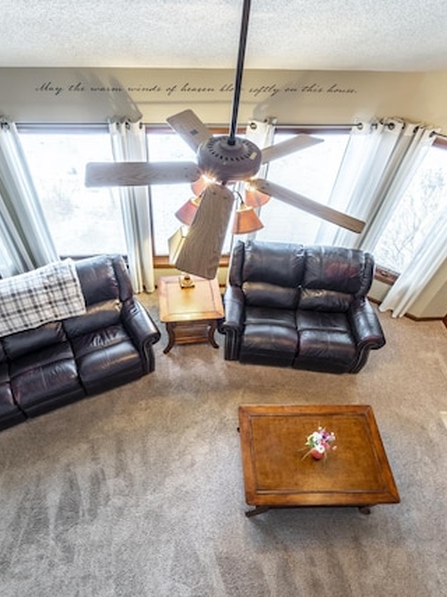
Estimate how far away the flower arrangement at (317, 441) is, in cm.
266.1
